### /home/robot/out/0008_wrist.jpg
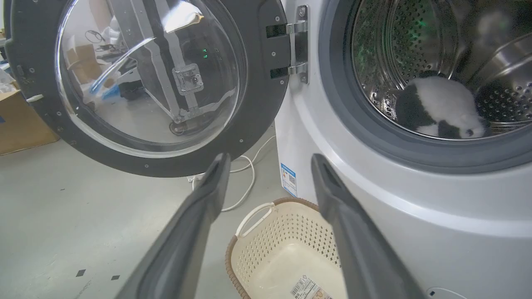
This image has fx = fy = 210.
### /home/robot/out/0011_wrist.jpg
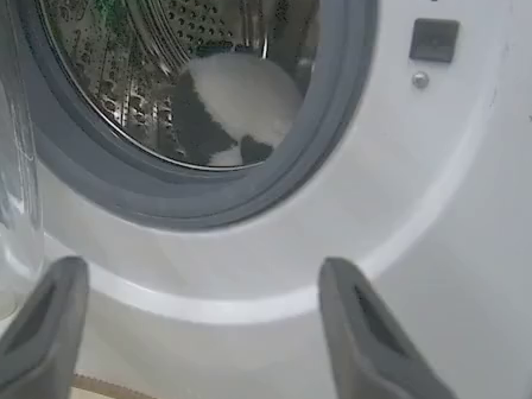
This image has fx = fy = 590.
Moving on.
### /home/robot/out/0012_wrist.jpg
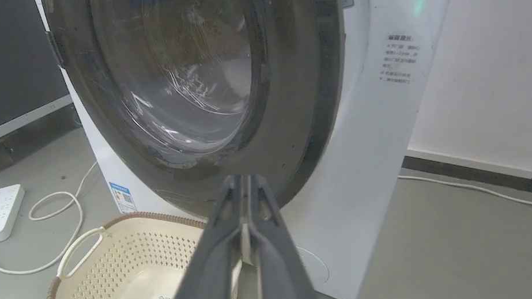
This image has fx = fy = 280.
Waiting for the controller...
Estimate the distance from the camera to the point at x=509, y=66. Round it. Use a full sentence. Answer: From where the picture was taken, the point at x=509, y=66 is about 0.69 m away.
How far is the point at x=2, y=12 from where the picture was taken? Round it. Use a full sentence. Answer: The estimated depth of the point at x=2, y=12 from the camera is 0.87 m.
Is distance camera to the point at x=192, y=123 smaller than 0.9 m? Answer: Yes
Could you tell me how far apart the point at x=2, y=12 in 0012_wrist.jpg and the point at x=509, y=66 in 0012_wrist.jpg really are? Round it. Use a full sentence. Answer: The 3D distance between the point at x=2, y=12 in 0012_wrist.jpg and the point at x=509, y=66 in 0012_wrist.jpg comes to 1.49 m.
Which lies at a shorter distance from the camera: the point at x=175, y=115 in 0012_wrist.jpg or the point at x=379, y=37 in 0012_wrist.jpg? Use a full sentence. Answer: When the point at x=175, y=115 in 0012_wrist.jpg and the point at x=379, y=37 in 0012_wrist.jpg are compared by distance to the camera, the closer is the point at x=379, y=37 in 0012_wrist.jpg.
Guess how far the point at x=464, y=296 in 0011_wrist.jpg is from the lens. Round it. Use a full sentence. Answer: The depth of the point at x=464, y=296 in 0011_wrist.jpg is 0.36 m.
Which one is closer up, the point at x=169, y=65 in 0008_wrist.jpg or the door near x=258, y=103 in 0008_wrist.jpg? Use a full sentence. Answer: Of the point at x=169, y=65 in 0008_wrist.jpg and the door near x=258, y=103 in 0008_wrist.jpg, the one in front from the camera's view is the point at x=169, y=65 in 0008_wrist.jpg.
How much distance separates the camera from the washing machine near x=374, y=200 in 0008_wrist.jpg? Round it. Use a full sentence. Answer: The scene depth at the washing machine near x=374, y=200 in 0008_wrist.jpg is 0.37 m.
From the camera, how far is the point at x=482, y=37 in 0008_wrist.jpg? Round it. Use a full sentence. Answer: The point at x=482, y=37 in 0008_wrist.jpg has a depth from the camera of 0.42 m.
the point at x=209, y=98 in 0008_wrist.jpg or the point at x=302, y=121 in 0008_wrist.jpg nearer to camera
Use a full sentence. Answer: Between the point at x=209, y=98 in 0008_wrist.jpg and the point at x=302, y=121 in 0008_wrist.jpg, the one more in the foreground is the point at x=209, y=98 in 0008_wrist.jpg.
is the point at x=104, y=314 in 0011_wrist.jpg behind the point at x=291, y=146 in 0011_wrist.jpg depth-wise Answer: Yes
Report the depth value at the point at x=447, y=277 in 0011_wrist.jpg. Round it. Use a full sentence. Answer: The point at x=447, y=277 in 0011_wrist.jpg is at a depth of 0.36 m.
